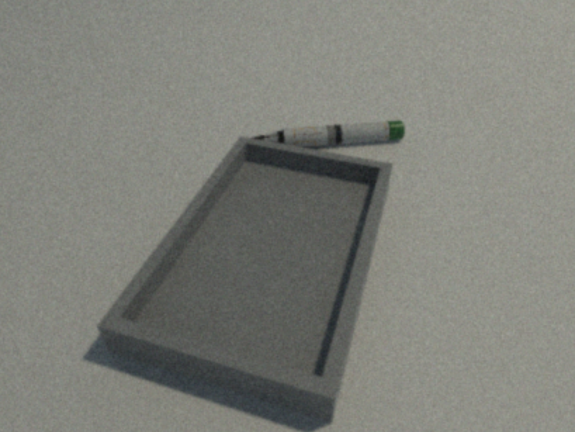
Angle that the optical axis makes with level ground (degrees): 43°
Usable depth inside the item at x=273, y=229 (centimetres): 1.1 centimetres
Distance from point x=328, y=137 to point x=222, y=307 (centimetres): 13.6 centimetres
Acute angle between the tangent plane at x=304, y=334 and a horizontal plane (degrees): 0°
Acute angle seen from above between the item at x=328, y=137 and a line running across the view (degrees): 7°
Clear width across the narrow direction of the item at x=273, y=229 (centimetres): 7.9 centimetres
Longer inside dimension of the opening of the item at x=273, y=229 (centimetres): 12.4 centimetres
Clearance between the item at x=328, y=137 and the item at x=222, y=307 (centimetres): 1.0 centimetres
